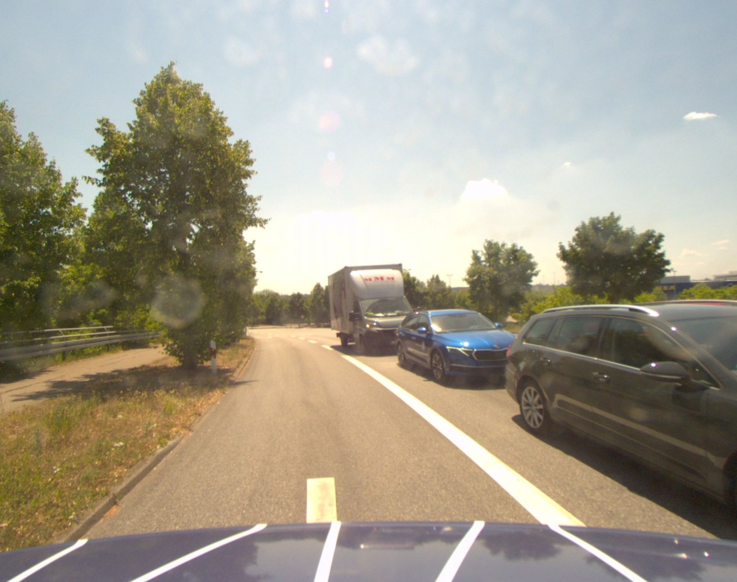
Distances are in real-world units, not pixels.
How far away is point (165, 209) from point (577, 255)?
104ft

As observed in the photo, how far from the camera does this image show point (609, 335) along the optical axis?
13.3 feet

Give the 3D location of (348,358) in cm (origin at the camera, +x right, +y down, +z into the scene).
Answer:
(-79, 238, 1472)

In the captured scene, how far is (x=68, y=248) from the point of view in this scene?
1149 cm

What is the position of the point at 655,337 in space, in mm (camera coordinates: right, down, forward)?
(2303, 388, 3609)

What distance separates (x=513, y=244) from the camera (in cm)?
4270

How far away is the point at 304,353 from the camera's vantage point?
17338 mm

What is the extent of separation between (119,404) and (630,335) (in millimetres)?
8023

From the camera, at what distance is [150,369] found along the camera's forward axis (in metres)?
12.3

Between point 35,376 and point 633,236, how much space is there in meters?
35.7

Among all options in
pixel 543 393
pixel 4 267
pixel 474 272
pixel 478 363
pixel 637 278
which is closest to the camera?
pixel 543 393

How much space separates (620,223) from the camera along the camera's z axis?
34350 millimetres

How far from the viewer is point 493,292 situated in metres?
43.6

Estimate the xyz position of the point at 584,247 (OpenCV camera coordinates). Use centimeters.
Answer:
(1656, -331, 3449)

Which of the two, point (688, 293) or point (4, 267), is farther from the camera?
point (688, 293)

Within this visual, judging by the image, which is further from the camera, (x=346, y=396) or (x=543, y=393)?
(x=346, y=396)

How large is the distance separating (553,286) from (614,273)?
27404mm

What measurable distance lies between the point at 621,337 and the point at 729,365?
2.99ft

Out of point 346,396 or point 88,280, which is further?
point 88,280

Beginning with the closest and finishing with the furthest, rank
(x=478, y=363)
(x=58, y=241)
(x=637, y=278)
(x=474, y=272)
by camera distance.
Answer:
(x=478, y=363) < (x=58, y=241) < (x=637, y=278) < (x=474, y=272)

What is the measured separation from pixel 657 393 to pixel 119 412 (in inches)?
267

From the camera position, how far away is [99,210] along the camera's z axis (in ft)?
67.7

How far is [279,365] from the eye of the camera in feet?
44.2
